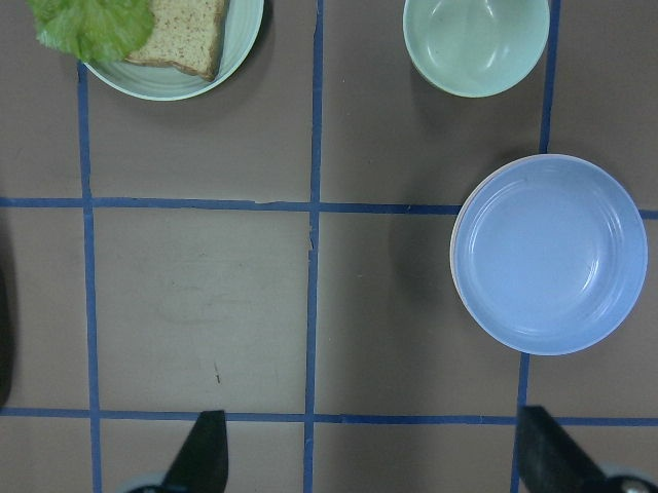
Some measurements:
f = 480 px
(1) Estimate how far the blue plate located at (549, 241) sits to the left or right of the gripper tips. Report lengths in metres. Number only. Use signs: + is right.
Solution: 0.223
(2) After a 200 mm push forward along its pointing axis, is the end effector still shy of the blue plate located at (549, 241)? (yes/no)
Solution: yes
